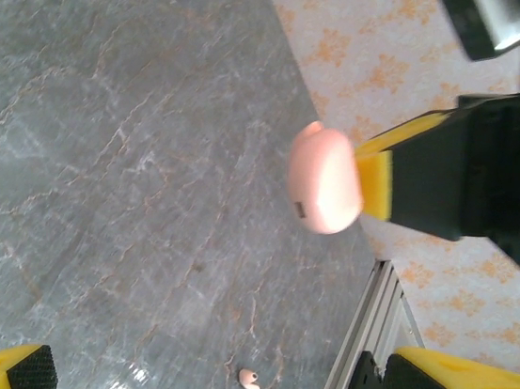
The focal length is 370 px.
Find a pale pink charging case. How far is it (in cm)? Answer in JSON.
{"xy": [324, 188], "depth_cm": 15.8}
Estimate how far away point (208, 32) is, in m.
0.396
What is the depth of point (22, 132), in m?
0.234
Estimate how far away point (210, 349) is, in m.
0.319
